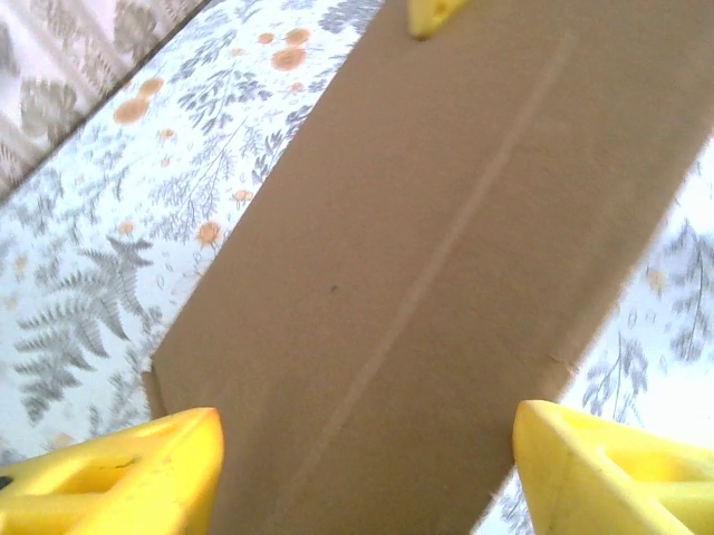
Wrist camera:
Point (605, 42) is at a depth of 0.123 meters.
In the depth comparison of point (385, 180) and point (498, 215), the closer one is point (498, 215).
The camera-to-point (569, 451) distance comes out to 0.070 meters.
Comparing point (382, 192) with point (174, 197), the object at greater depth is point (174, 197).
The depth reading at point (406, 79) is 0.186 meters.
